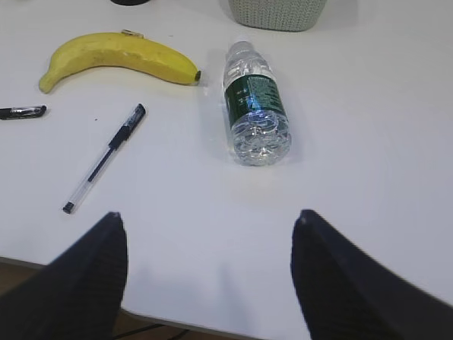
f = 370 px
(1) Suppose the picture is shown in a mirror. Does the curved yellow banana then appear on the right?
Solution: Yes.
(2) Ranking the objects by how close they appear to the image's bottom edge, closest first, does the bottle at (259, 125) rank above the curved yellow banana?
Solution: Yes.
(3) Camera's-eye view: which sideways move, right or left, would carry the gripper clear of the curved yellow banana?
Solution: Right.
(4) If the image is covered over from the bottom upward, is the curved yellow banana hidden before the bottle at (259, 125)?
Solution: No.
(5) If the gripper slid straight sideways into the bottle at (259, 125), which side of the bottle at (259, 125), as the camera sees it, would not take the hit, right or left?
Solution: Right.
